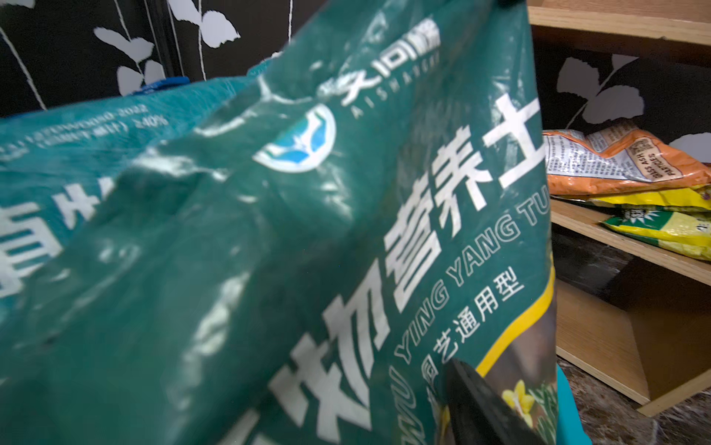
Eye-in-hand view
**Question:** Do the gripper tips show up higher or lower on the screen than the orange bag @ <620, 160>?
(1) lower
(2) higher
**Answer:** (1) lower

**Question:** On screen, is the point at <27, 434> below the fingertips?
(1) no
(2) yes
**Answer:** (2) yes

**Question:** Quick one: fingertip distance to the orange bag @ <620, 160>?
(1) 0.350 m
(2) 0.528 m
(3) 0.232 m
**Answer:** (1) 0.350 m

